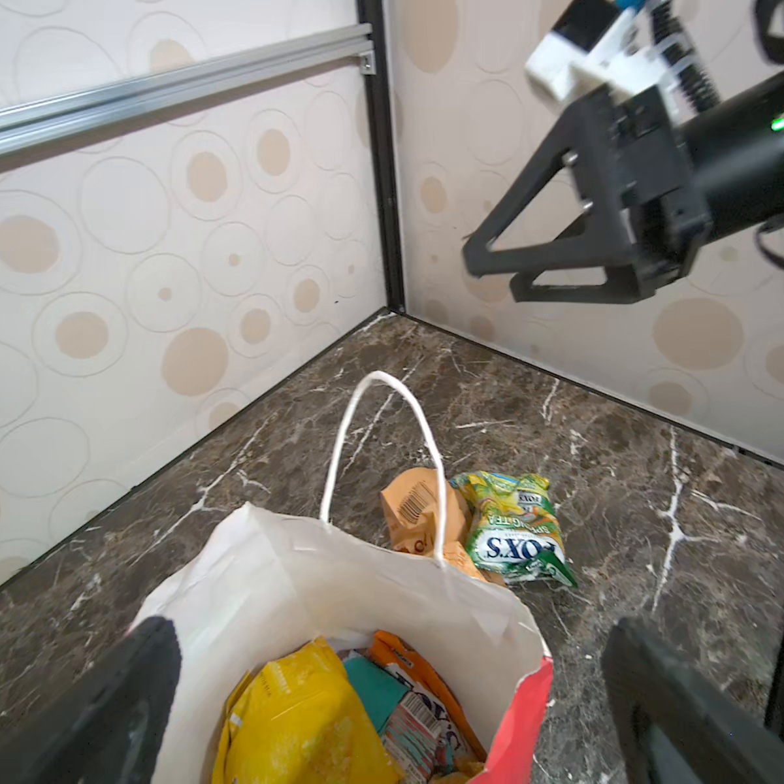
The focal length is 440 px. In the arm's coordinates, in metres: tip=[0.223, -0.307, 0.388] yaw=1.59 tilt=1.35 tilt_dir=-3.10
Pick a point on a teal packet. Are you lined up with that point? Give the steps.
Teal packet: at (372, 684)
Spot straight below the gripper: below the picture
Error right in the picture: about -0.042 m
Error up in the picture: about 0.101 m
Picture right, in the arm's axes = (cos(yaw), sin(yaw)) = (cos(1.59), sin(1.59)) = (-0.019, 1.000)
Picture up, in the arm's axes = (-sin(yaw), cos(yaw)) = (-1.000, -0.019)
Move = error right * picture right + error up * picture up = -0.042 * (-0.019, 1.000) + 0.101 * (-1.000, -0.019) = (-0.100, -0.044) m
New position = tip + move = (0.223, -0.307) + (-0.100, -0.044) = (0.123, -0.351) m
Distance to move = sqrt((-0.100)^2 + (-0.044)^2) = 0.109 m
Lined up (within 0.02 m)? 0.109 >= 0.02, so no
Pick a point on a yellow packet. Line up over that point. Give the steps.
Yellow packet: at (304, 720)
Spot straight below the gripper: below the picture
Error right in the picture: about -0.084 m
Error up in the picture: about 0.064 m
Picture right, in the arm's axes = (cos(yaw), sin(yaw)) = (cos(1.59), sin(1.59)) = (-0.019, 1.000)
Picture up, in the arm's axes = (-sin(yaw), cos(yaw)) = (-1.000, -0.019)
Move = error right * picture right + error up * picture up = -0.084 * (-0.019, 1.000) + 0.064 * (-1.000, -0.019) = (-0.062, -0.085) m
New position = tip + move = (0.223, -0.307) + (-0.062, -0.085) = (0.161, -0.392) m
Distance to move = sqrt((-0.062)^2 + (-0.085)^2) = 0.105 m
Already lined up (within 0.02 m)? 0.105 >= 0.02, so no
